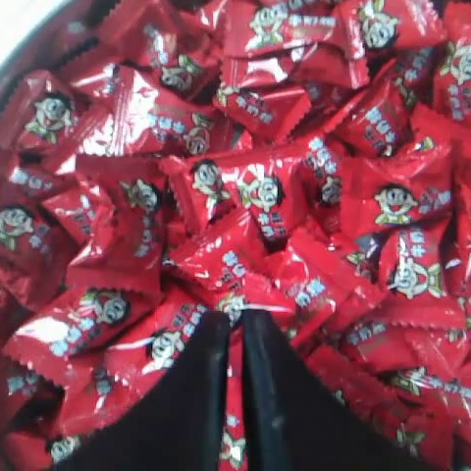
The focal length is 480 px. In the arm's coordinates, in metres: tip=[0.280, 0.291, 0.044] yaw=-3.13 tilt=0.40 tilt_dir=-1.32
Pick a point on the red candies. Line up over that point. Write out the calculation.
Red candies: at (261, 187)
Going straight down, the gripper lands at: (242, 324)
Gap right in the image ≈ 0.004 m
Gap up in the image ≈ 0.042 m
Image right, in the arm's axes = (cos(yaw), sin(yaw)) = (cos(-3.13), sin(-3.13)) = (-1.000, -0.012)
Image up, in the arm's axes = (-sin(yaw), cos(yaw)) = (0.012, -1.000)
Move = gap right · image right + gap up · image up = 0.004 · (-1.000, -0.012) + 0.042 · (0.012, -1.000) = (-0.003, -0.042) m
New position = tip + move = (0.280, 0.291) + (-0.003, -0.042) = (0.277, 0.249) m
Length of the move = √((-0.003)² + (-0.042)²) = 0.042 m
Lined up before moving (within 0.02 m)? 0.042 ≥ 0.02, so no
